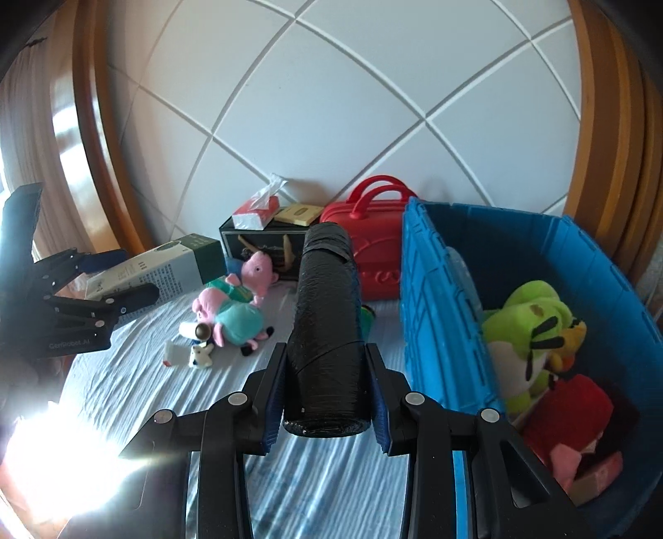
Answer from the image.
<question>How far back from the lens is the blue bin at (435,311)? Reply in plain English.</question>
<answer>The estimated depth of the blue bin at (435,311) from the camera is 25.3 centimetres.</answer>
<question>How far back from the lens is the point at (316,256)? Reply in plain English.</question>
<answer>The estimated depth of the point at (316,256) from the camera is 15.5 centimetres.</answer>
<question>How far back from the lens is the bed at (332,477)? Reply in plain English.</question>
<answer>The estimated depth of the bed at (332,477) from the camera is 34.4 centimetres.</answer>
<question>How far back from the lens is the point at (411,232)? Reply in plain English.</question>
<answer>The estimated depth of the point at (411,232) from the camera is 38.0 centimetres.</answer>
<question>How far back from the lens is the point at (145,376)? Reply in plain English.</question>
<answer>The estimated depth of the point at (145,376) from the camera is 50.9 centimetres.</answer>
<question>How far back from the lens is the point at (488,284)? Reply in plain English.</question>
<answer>The estimated depth of the point at (488,284) from the camera is 50.3 centimetres.</answer>
